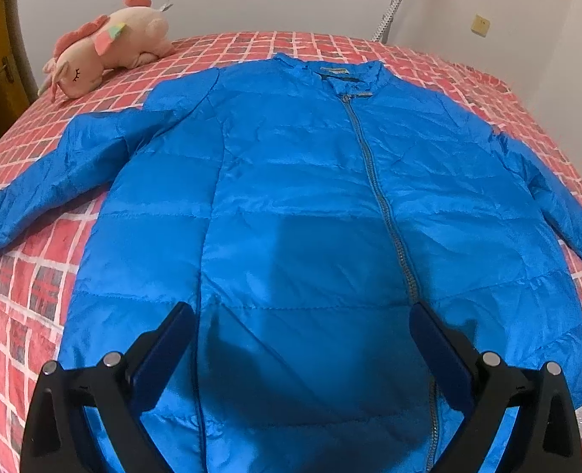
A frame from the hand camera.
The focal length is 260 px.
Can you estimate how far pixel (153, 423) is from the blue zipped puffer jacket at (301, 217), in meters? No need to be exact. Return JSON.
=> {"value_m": 0.16}
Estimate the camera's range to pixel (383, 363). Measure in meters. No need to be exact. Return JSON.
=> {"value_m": 0.12}
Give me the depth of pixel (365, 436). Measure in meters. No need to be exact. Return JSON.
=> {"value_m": 0.10}
